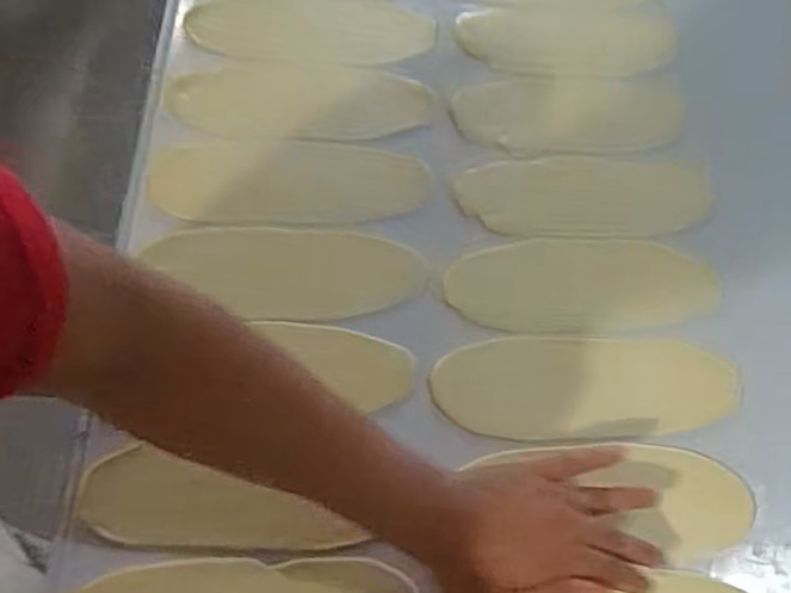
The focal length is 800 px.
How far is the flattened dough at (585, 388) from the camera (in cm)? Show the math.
Opposite edges: (428, 388), (740, 390)
Real size ≈ 24.6 cm
Apparent size = √((740 - 428)² + (390 - 388)²) = 312 px
Depth = focal length · real size / apparent size = 800 · 24.6 / 312 = 63.1 cm
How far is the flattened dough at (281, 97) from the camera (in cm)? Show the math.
Opposite edges: (162, 95), (433, 107)
Real size ≈ 25.2 cm
Apparent size = √((433 - 162)² + (107 - 95)²) = 271 px
Depth = focal length · real size / apparent size = 800 · 25.2 / 271 = 74.4 cm
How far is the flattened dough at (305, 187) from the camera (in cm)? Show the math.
Opposite edges: (146, 180), (431, 186)
Real size ≈ 24.8 cm
Apparent size = √((431 - 146)² + (186 - 180)²) = 285 px
Depth = focal length · real size / apparent size = 800 · 24.8 / 285 = 69.6 cm
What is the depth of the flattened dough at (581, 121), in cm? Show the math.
Opposite edges: (450, 113), (684, 113)
Real size ≈ 22.0 cm
Apparent size = 684 - 450 = 234 px
Depth = focal length · real size / apparent size = 800 · 22.0 / 234 = 75.2 cm
